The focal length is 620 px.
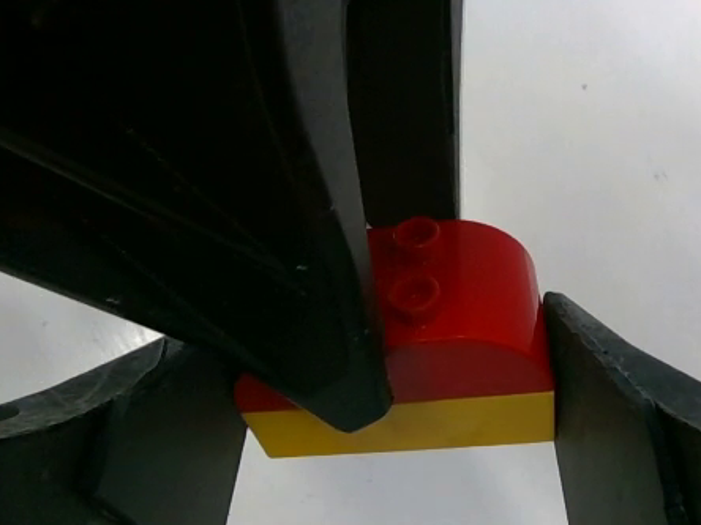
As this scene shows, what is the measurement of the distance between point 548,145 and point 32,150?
387 mm

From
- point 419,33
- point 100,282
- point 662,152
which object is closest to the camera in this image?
point 100,282

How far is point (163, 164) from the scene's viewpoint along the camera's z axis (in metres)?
0.081

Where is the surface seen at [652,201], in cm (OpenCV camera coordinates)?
(20.9, -4.2, 40.6)

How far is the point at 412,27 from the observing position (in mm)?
114

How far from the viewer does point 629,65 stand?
0.421 meters

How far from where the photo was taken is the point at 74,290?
0.094 meters

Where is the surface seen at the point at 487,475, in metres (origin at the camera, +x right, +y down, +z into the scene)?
(0.086, 0.133, 0.387)

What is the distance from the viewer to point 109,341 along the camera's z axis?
411 millimetres

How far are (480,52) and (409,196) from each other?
33.1 cm

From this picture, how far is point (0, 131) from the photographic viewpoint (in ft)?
0.249

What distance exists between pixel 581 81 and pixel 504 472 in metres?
0.272

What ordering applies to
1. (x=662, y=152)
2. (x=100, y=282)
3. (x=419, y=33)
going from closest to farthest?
(x=100, y=282) < (x=419, y=33) < (x=662, y=152)

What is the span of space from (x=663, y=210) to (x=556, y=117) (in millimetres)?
99

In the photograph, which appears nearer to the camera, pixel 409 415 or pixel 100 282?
pixel 100 282

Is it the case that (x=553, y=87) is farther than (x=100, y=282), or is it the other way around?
(x=553, y=87)

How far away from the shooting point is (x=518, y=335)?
0.108 m

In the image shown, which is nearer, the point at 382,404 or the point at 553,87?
the point at 382,404

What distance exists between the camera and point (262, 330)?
0.319 ft

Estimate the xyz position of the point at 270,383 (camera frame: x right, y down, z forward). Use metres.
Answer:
(-0.013, 0.020, 0.107)

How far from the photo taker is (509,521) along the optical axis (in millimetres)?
382

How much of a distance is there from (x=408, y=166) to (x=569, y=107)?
33.2 cm

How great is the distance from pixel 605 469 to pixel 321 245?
58mm
